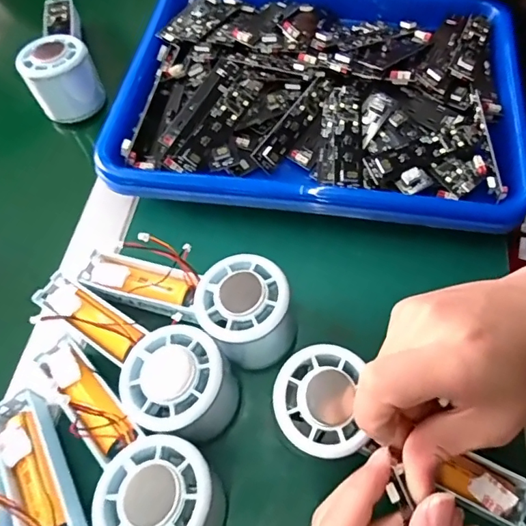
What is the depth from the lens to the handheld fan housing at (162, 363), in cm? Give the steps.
Edge pixels: (62, 277), (204, 441)
Actual span across the line of sight: about 13.6 cm
Span in the image = sqrt((204 - 62)^2 + (441 - 277)^2) = 217 px
Focal length: about 490 px
Depth = focal length * actual span / span in the image = 490 * 13.6 / 217 = 30.7 cm
